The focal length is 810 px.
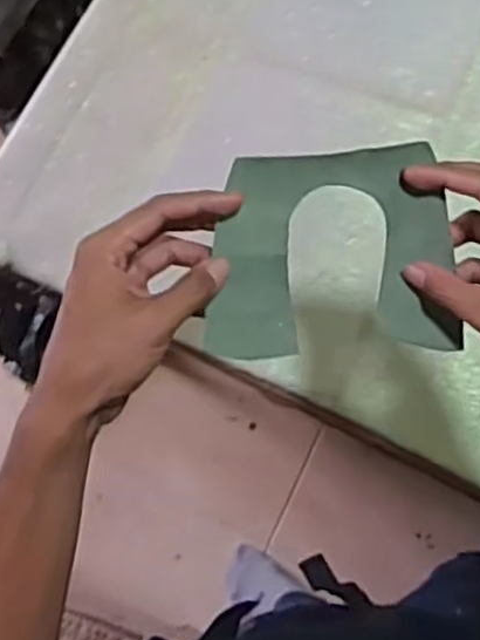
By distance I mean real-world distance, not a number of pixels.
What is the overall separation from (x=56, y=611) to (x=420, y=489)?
1121 mm

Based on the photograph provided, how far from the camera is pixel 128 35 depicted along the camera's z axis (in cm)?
89.6

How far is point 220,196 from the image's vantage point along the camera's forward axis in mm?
457

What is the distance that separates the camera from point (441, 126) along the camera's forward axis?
2.743ft

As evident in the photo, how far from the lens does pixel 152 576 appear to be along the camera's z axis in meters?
1.498

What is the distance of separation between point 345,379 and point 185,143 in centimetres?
30.3

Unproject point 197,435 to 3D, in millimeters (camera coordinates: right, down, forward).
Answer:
(-77, 206, 1556)

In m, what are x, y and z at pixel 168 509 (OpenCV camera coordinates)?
(-0.128, 0.333, 1.542)

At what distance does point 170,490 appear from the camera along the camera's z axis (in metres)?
1.550

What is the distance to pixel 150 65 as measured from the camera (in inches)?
34.84

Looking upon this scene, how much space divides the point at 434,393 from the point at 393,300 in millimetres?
327

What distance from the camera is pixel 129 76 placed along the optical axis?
88.5 centimetres

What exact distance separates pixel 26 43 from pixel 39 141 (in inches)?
21.04

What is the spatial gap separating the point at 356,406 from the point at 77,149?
40.3 centimetres

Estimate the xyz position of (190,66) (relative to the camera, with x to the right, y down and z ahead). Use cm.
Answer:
(-5.7, -28.4, 87.7)

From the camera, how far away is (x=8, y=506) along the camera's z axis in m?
0.428

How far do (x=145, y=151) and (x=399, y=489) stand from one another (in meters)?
0.887

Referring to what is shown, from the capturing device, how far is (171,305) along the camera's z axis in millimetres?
441
